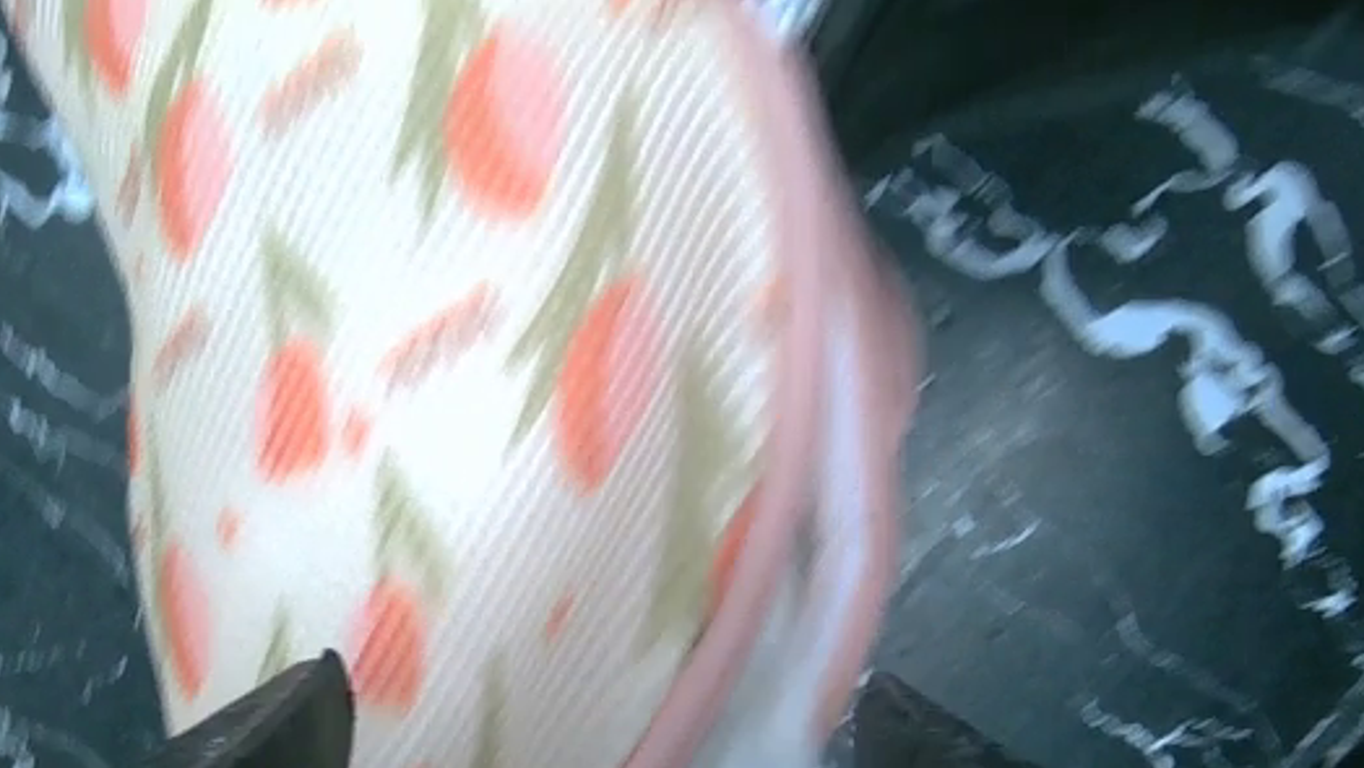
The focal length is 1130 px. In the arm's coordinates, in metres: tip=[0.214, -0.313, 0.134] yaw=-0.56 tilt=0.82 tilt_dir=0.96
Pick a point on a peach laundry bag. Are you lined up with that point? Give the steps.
Peach laundry bag: at (527, 363)
Going straight down, the gripper lands at: (593, 682)
Gap right in the image ≈ -0.010 m
Gap up in the image ≈ 0.046 m
Image right, in the arm's axes = (cos(yaw), sin(yaw)) = (cos(-0.56), sin(-0.56)) = (0.847, -0.531)
Image up, in the arm's axes = (-sin(yaw), cos(yaw)) = (0.531, 0.847)
Move = gap right * image right + gap up * image up = -0.010 * (0.847, -0.531) + 0.046 * (0.531, 0.847) = (0.016, 0.044) m
Target = tip + move = (0.214, -0.313) + (0.016, 0.044) = (0.230, -0.269) m
Distance to move = sqrt(0.016^2 + 0.044^2) = 0.047 m
Lined up (within 0.02 m)? 0.047 >= 0.02, so no
